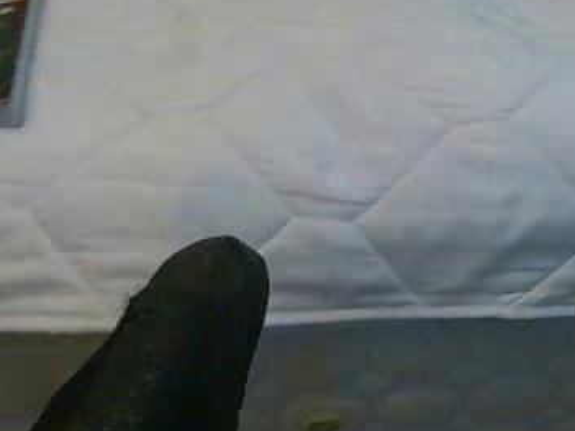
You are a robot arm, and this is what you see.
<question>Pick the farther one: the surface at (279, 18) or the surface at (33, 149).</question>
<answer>The surface at (279, 18)</answer>
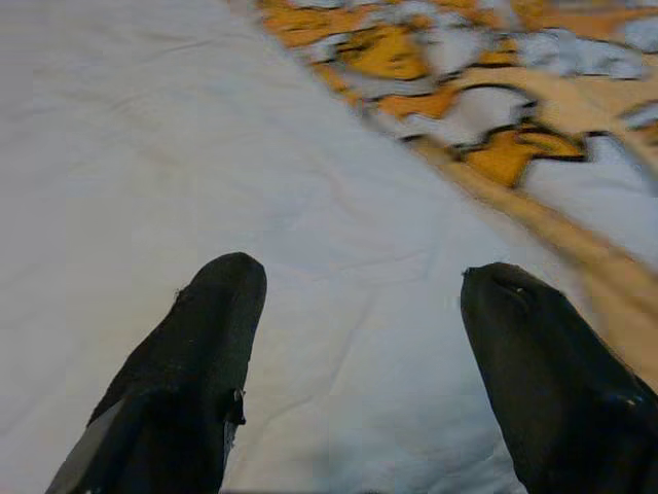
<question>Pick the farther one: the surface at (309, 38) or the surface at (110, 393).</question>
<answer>The surface at (309, 38)</answer>
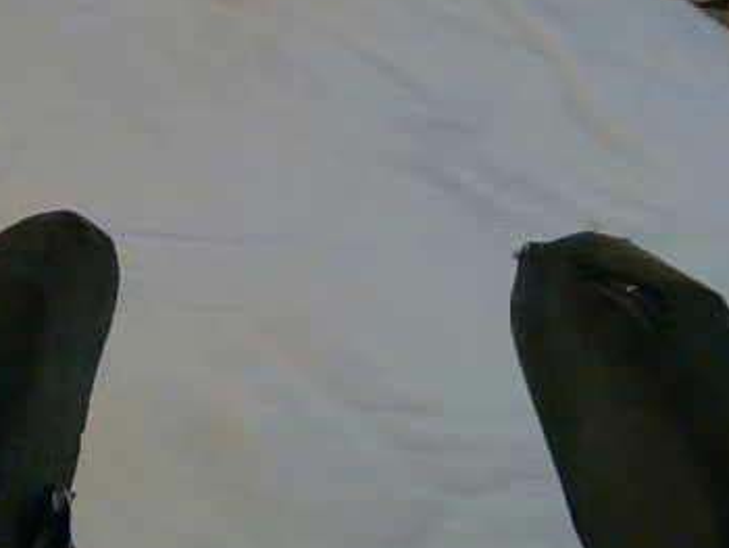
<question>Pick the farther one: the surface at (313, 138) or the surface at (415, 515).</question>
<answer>The surface at (313, 138)</answer>
